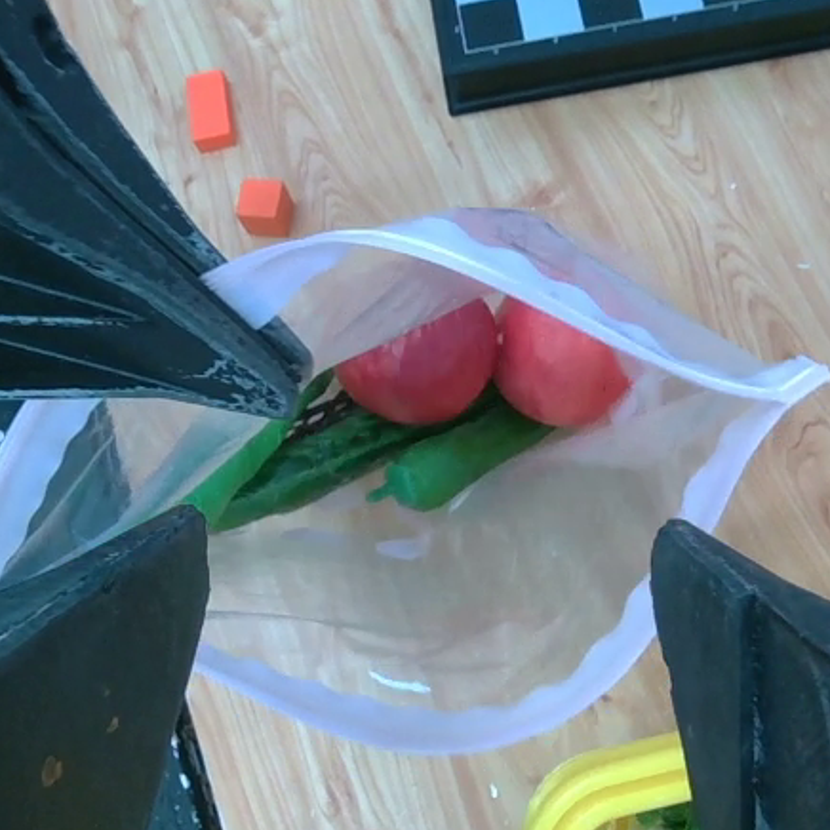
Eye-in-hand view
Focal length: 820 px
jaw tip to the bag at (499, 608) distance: 10.9 in.
